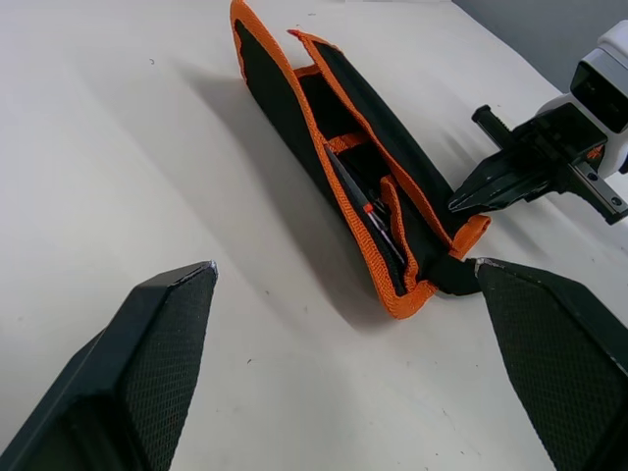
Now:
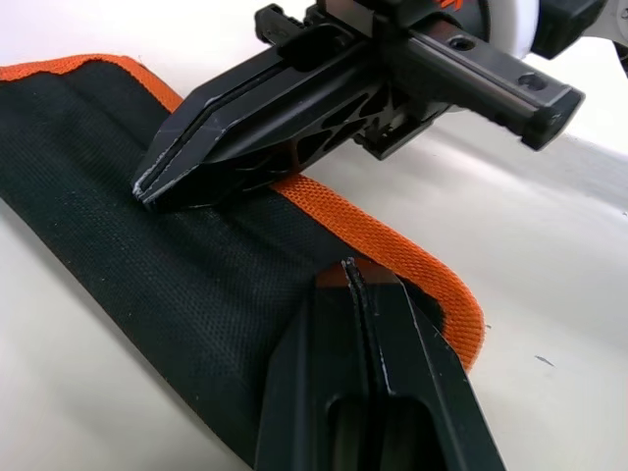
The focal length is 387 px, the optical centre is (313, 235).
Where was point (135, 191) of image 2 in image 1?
moved
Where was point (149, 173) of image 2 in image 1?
moved
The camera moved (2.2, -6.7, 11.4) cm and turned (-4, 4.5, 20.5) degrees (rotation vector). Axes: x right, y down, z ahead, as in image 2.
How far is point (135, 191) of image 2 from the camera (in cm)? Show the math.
Same point in image 1: it moved, so can't triangulate
Depth ≈ 10.0 cm
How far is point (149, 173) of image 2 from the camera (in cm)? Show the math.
Same point in image 1: it moved, so can't triangulate
Depth ≈ 10.1 cm
